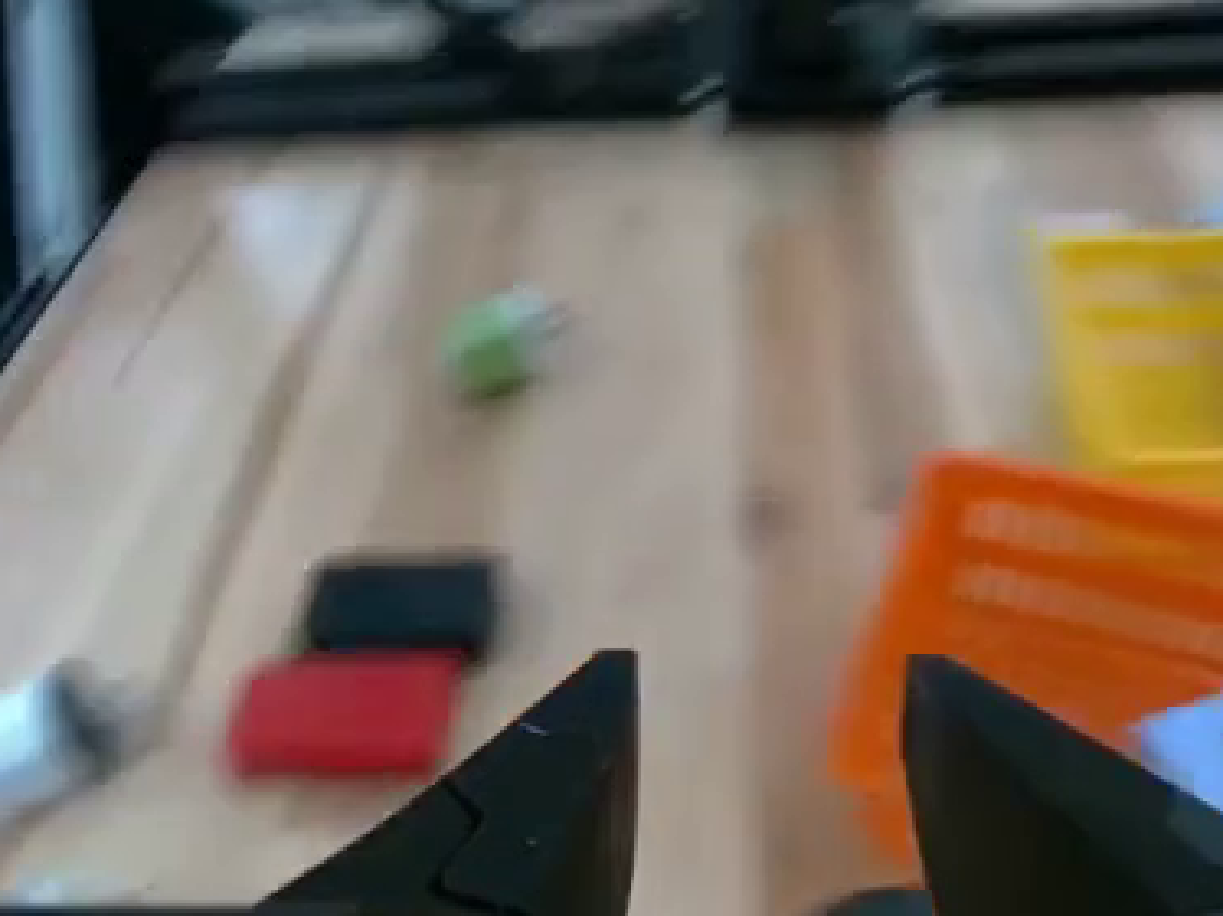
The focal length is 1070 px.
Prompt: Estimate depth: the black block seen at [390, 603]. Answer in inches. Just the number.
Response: 13.2

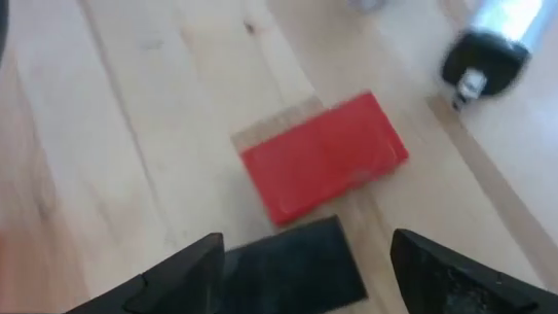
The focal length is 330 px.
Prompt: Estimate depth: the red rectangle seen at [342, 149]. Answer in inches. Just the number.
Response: 5.4

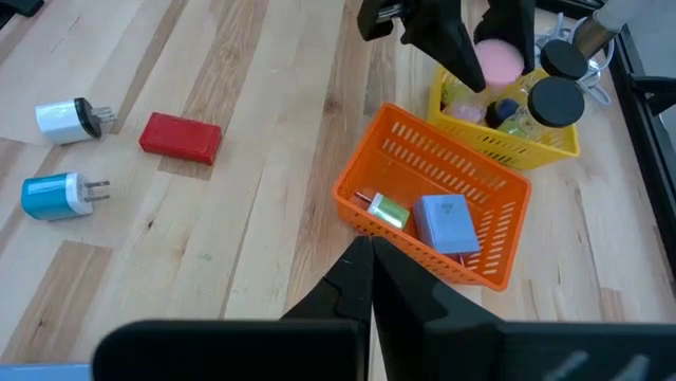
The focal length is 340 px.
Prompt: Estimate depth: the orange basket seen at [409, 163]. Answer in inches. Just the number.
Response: 13.9

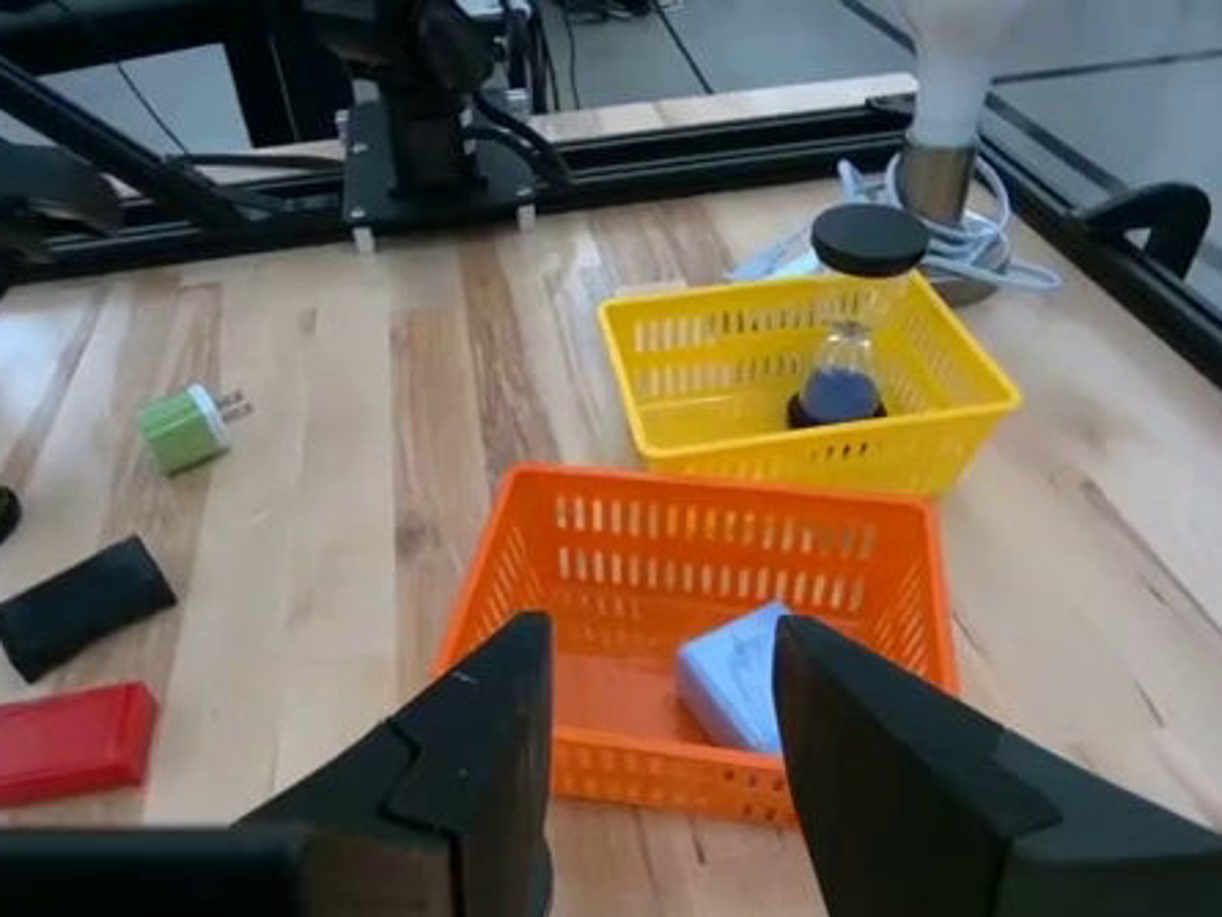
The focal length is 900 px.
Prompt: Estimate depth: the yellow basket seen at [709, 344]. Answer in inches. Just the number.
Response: 17.0

